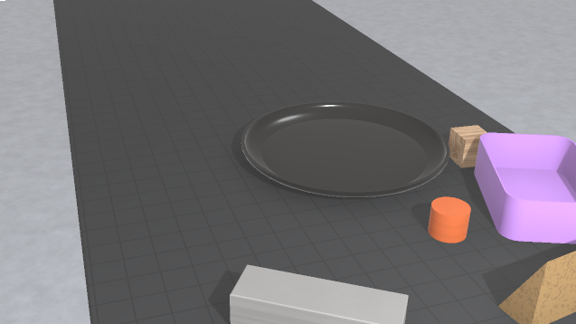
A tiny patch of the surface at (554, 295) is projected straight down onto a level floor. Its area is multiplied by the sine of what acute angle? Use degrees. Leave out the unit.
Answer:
0
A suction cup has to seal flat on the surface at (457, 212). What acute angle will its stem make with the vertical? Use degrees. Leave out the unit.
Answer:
1
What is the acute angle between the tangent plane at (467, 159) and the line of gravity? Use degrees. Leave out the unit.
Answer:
0
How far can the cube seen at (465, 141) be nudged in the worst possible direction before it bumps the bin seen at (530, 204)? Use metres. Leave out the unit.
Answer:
0.004
